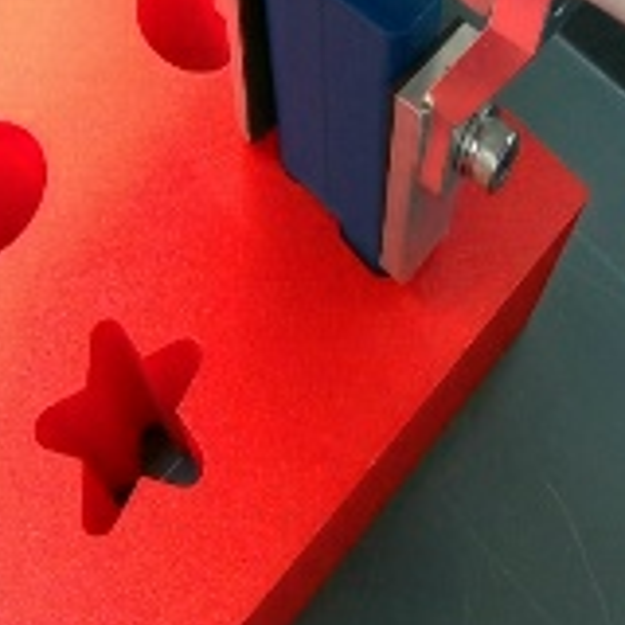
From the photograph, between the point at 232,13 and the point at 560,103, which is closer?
the point at 232,13

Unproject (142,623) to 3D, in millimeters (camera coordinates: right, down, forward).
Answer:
(-32, 44, 116)

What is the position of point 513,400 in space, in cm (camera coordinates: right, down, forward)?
(6.2, 2.0, 18.7)

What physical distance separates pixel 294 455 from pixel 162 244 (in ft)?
0.169

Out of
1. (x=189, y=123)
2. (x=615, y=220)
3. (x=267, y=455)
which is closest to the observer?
(x=267, y=455)

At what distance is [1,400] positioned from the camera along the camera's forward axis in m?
0.133

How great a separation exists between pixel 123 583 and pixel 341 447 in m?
0.048

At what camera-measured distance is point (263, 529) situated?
12.3cm

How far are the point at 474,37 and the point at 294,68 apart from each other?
37 mm

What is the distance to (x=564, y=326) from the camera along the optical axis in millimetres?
197

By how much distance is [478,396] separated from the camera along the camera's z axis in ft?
0.616

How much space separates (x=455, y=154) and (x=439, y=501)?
0.297ft

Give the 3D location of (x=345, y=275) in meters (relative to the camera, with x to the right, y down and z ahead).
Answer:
(0.008, -0.007, 0.144)

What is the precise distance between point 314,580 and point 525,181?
9.3cm

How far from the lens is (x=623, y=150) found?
22.4 centimetres

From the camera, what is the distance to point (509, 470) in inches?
7.06

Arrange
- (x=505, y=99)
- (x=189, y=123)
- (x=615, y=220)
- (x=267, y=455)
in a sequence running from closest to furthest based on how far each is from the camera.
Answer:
(x=267, y=455) < (x=189, y=123) < (x=615, y=220) < (x=505, y=99)

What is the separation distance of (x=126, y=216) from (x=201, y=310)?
2.9 centimetres

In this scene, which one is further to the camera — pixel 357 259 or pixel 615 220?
pixel 615 220

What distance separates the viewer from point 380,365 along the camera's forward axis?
0.447 feet

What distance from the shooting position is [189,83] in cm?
16.7

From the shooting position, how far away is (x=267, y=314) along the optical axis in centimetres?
14.0

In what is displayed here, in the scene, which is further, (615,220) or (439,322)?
(615,220)
